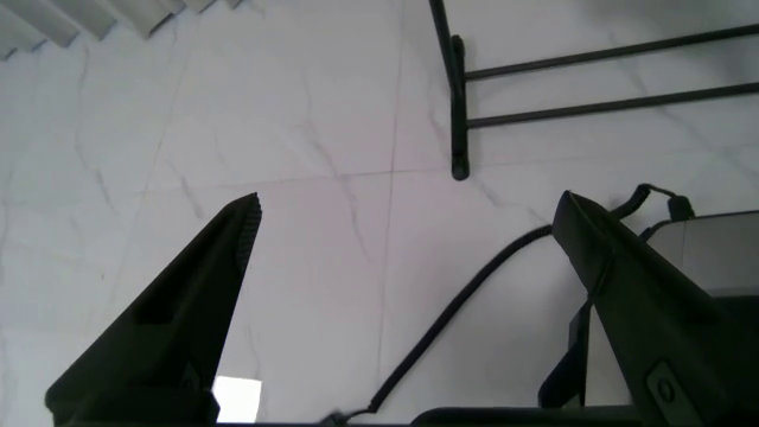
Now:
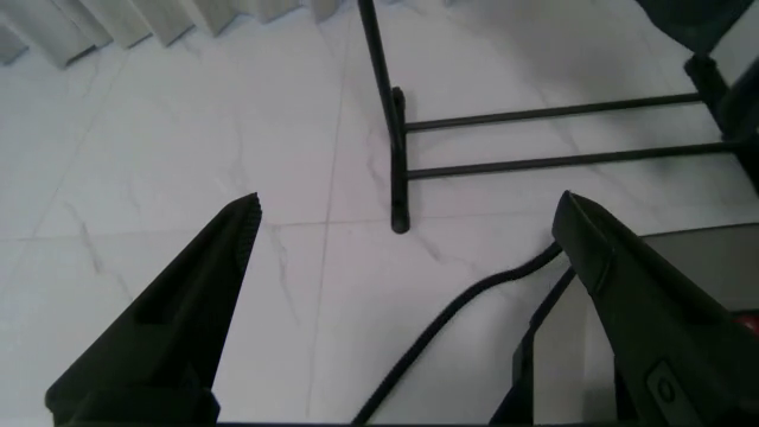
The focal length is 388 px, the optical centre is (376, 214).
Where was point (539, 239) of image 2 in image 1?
[602, 185]
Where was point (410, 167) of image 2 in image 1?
[470, 117]
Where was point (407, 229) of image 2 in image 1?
[467, 176]
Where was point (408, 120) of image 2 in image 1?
[468, 69]
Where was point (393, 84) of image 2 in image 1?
[452, 33]
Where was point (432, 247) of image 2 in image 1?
[491, 193]
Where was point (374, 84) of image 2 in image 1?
[434, 34]
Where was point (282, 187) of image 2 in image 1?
[350, 140]
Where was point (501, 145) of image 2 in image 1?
[562, 90]
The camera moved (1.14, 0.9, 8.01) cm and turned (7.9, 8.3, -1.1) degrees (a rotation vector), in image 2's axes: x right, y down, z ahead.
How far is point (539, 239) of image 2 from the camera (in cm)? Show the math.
Same point in image 1: (602, 185)
Lens distortion: small
Without the rotation = (602, 185) rotated by (-7.9, -8.3, 1.1) degrees = (532, 242)
Parallax in x = 532 - 539 = -7 px, too small to triangulate
Depth ~ 77.8 cm
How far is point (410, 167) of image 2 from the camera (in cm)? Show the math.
Same point in image 1: (470, 117)
Lens distortion: small
Without the rotation = (470, 117) rotated by (-7.9, -8.3, 1.1) degrees = (412, 175)
Parallax in y = 175 - 167 = 8 px, too small to triangulate
Depth ~ 91.3 cm
